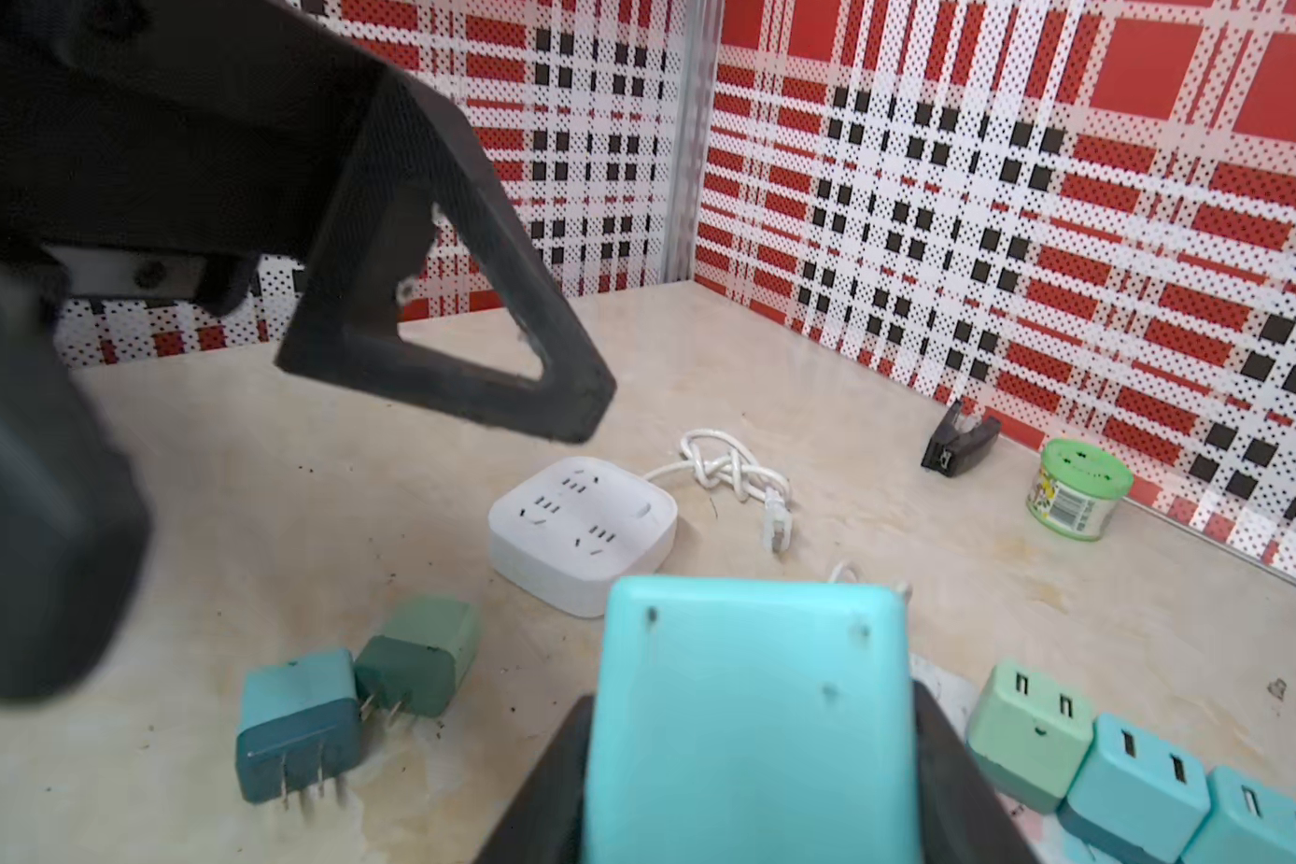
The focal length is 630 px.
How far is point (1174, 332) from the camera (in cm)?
58.8
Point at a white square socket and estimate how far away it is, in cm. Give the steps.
Pixel: (582, 531)
Edge pixels: (540, 600), (617, 466)
Span in the image = √((617 − 540)² + (600 − 466)²) = 155 px
Real span ≈ 10.1 cm
Distance from the camera = focal length × real span ÷ span in the image = 630 × 10.1 ÷ 155 = 41.1 cm
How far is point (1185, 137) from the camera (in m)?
0.545
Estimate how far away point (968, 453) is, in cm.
56.1
